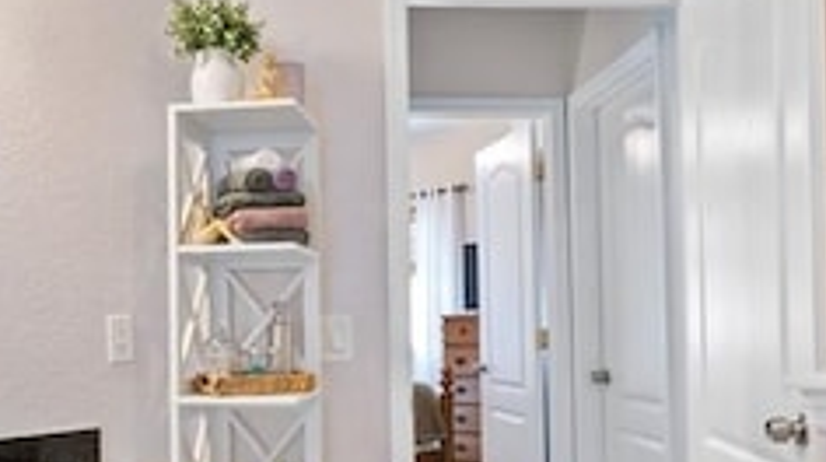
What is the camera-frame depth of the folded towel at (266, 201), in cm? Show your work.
Edges: (218, 202), (306, 199)
Real span across the view ~ 21.3 cm
Apparent span = sqrt((306 - 218)**2 + (202 - 199)**2) = 88 px
Focal length ~ 870 px
Depth = focal length * real span / apparent span = 870 * 21.3 / 88 = 210.6 cm
